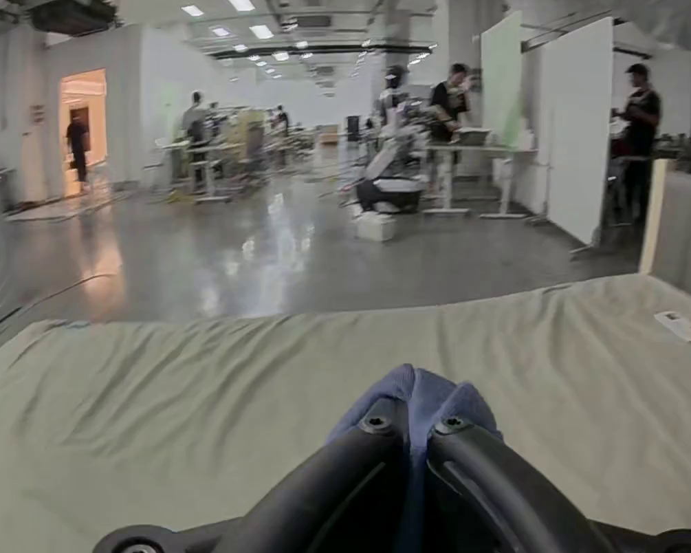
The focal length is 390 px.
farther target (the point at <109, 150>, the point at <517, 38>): point at <109, 150>
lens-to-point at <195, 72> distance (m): 6.62
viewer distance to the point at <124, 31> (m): 5.36
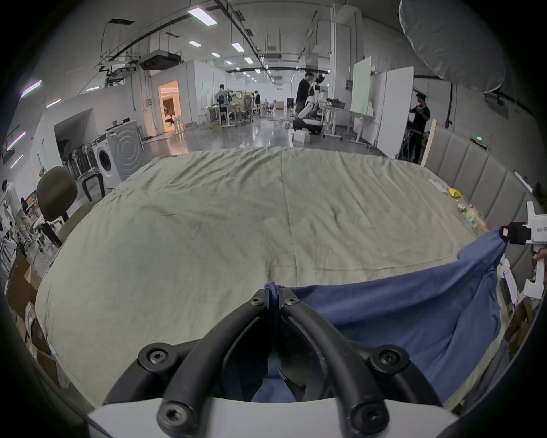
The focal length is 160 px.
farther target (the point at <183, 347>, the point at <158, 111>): point at <158, 111>
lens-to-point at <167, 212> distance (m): 0.39
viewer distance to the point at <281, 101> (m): 5.50
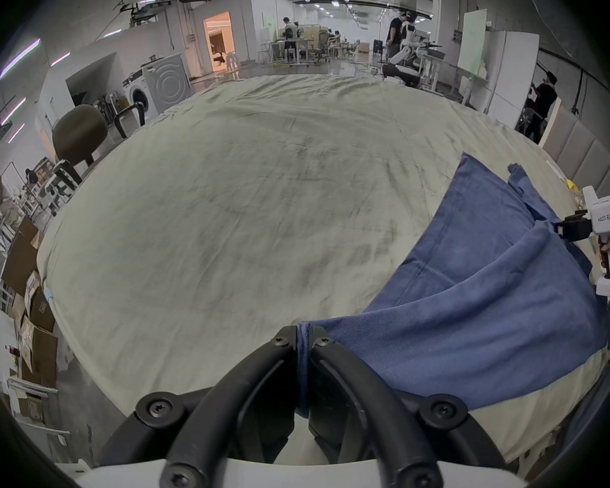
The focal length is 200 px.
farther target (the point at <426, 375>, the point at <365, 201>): point at <365, 201>
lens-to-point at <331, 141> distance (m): 0.28
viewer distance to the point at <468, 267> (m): 0.15
